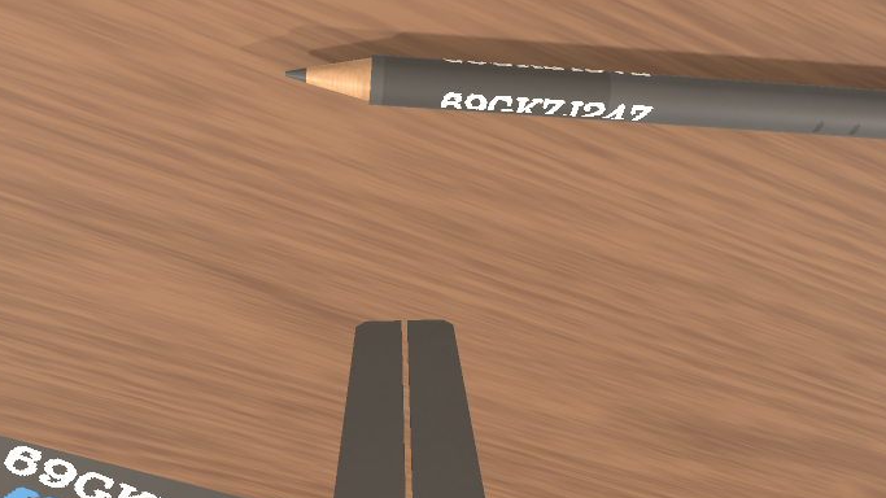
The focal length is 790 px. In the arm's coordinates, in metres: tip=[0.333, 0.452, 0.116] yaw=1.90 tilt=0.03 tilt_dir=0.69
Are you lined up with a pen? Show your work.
Pen: at (631, 97)
Going straight down, the gripper lands at: (395, 120)
Error right in the image ≈ 0.045 m
Error up in the image ≈ 0.007 m
Image right, in the arm's axes = (cos(yaw), sin(yaw)) = (cos(1.90), sin(1.90)) = (-0.323, 0.946)
Image up, in the arm's axes = (-sin(yaw), cos(yaw)) = (-0.946, -0.323)
Move = error right × image right + error up × image up = 0.045 × (-0.323, 0.946) + 0.007 × (-0.946, -0.323) = (-0.021, 0.040) m
New position = tip + move = (0.333, 0.452) + (-0.021, 0.040) = (0.312, 0.492) m
Length of the move = √((-0.021)² + 0.040²) = 0.045 m
Lined up (within 0.02 m)? 0.045 ≥ 0.02, so no
